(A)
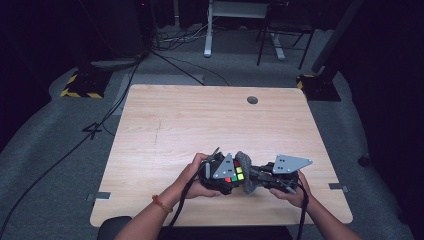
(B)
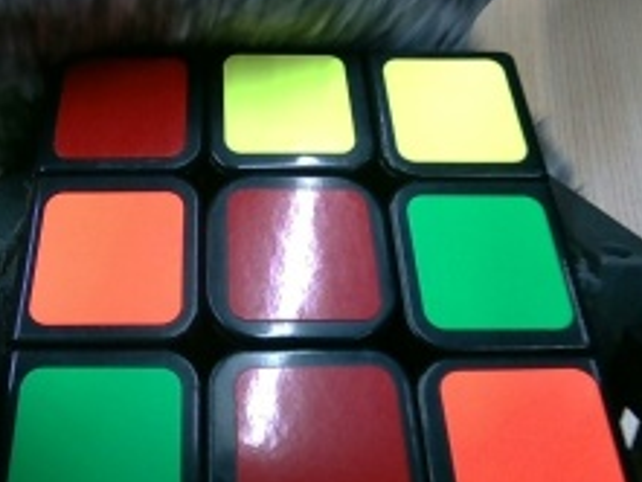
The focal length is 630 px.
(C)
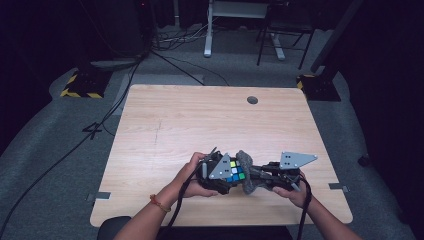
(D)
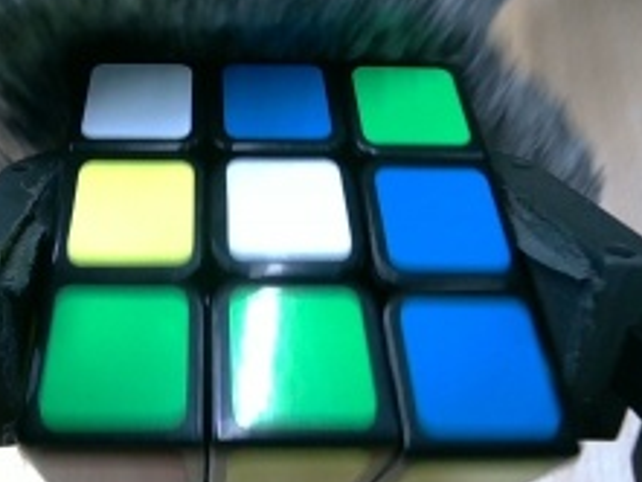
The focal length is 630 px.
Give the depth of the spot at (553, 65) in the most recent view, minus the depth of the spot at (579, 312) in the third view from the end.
18.5 centimeters.
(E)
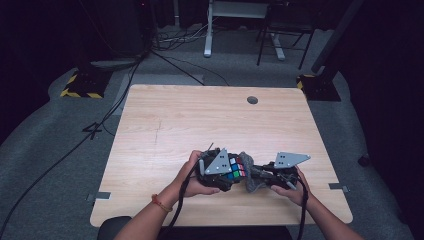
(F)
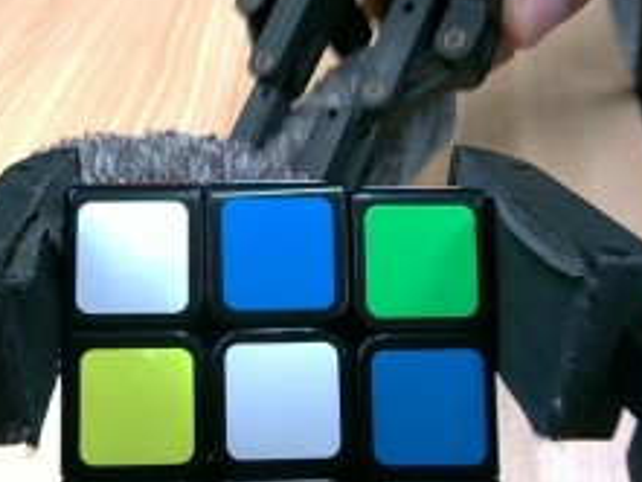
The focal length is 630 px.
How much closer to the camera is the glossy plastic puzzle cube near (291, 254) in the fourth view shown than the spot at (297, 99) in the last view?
9.9 centimeters.
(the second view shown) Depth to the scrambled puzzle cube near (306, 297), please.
7.6 centimeters.
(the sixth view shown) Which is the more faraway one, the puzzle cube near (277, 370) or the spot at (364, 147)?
The spot at (364, 147).
